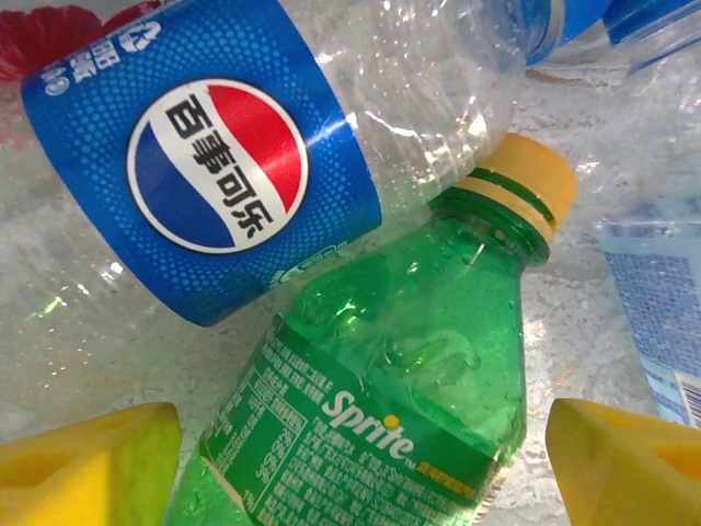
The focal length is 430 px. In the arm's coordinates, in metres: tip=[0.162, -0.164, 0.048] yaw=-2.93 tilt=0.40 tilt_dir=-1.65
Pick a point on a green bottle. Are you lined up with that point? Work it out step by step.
Green bottle: pixel (374, 411)
Going straight down, the gripper lands at: (361, 425)
Offset right in the image ≈ 0.000 m
Offset up in the image ≈ 0.011 m
Image right, in the arm's axes = (cos(yaw), sin(yaw)) = (cos(-2.93), sin(-2.93)) = (-0.978, -0.210)
Image up, in the arm's axes = (-sin(yaw), cos(yaw)) = (0.210, -0.978)
Move = offset right × image right + offset up × image up = 0.000 × (-0.978, -0.210) + 0.011 × (0.210, -0.978) = (0.002, -0.011) m
New position = tip + move = (0.162, -0.164) + (0.002, -0.011) = (0.164, -0.175) m
Length of the move = √(0.002² + (-0.011)²) = 0.011 m
Lined up (within 0.02 m)? 0.011 < 0.02, so yes
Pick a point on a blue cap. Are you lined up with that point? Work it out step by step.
Blue cap: pixel (627, 16)
Going straight down, the gripper lands at: (361, 425)
Offset right in the image ≈ 0.063 m
Offset up in the image ≈ 0.091 m
Image right, in the arm's axes = (cos(yaw), sin(yaw)) = (cos(-2.93), sin(-2.93)) = (-0.978, -0.210)
Image up, in the arm's axes = (-sin(yaw), cos(yaw)) = (0.210, -0.978)
Move = offset right × image right + offset up × image up = 0.063 × (-0.978, -0.210) + 0.091 × (0.210, -0.978) = (-0.043, -0.102) m
New position = tip + move = (0.162, -0.164) + (-0.043, -0.102) = (0.119, -0.266) m
Length of the move = √((-0.043)² + (-0.102)²) = 0.111 m
Lined up (within 0.02 m)? 0.111 ≥ 0.02, so no
